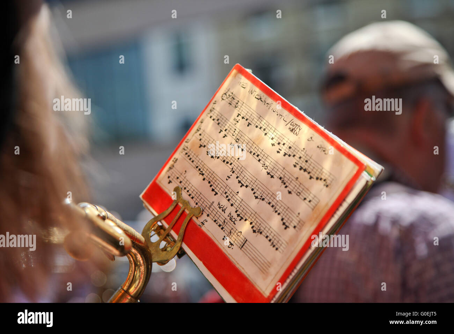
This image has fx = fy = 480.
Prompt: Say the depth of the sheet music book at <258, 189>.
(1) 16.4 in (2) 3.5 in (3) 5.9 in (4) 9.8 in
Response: 1

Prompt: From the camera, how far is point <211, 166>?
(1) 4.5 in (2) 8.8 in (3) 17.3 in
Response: 3

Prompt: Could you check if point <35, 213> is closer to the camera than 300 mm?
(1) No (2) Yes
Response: 1

